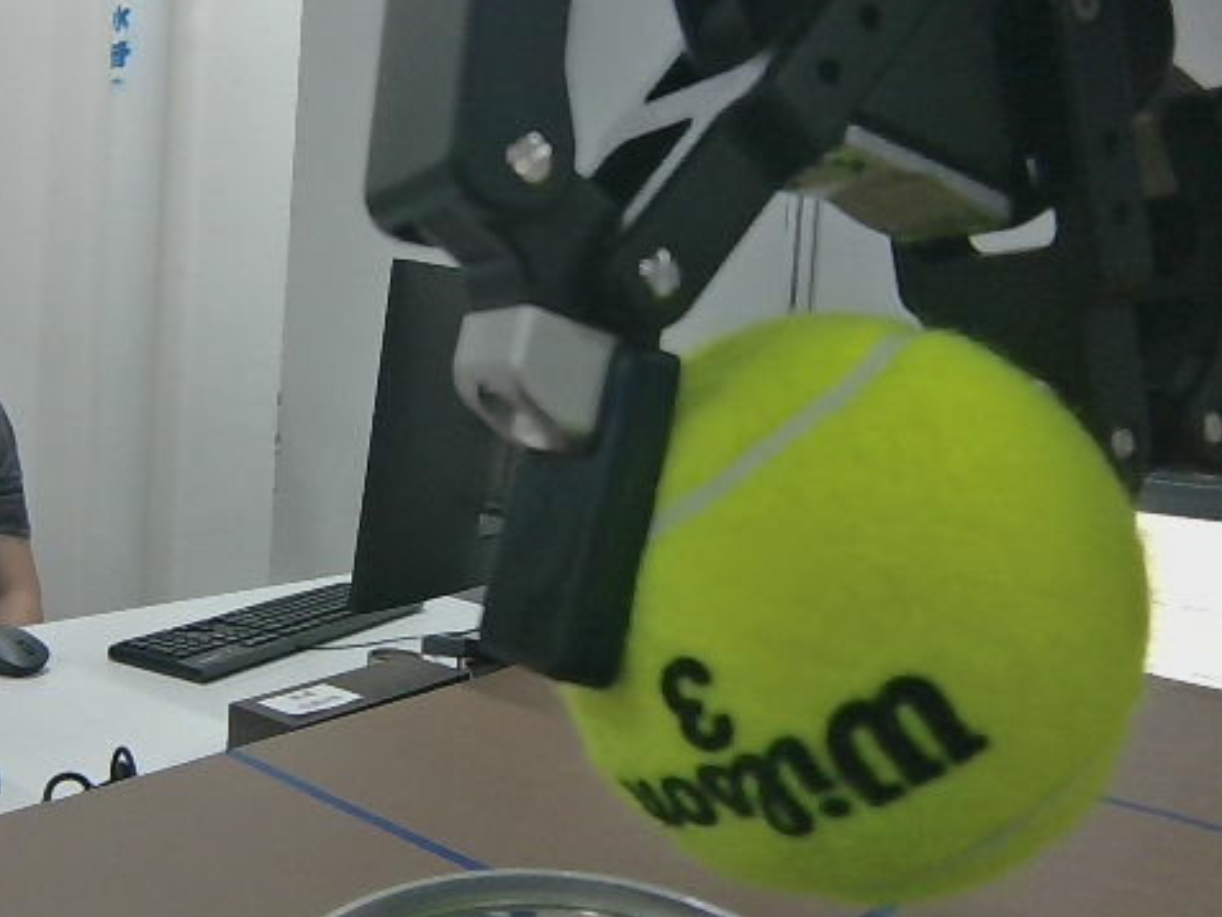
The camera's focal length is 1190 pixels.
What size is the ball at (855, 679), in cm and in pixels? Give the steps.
Physical size ≈ 6.8 cm
Edges: (778, 886), (980, 345)
Size in pixels = √((980 - 778)² + (886 - 345)²) = 577 px
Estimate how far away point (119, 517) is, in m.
2.650
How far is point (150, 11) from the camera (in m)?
2.557
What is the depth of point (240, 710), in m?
0.996
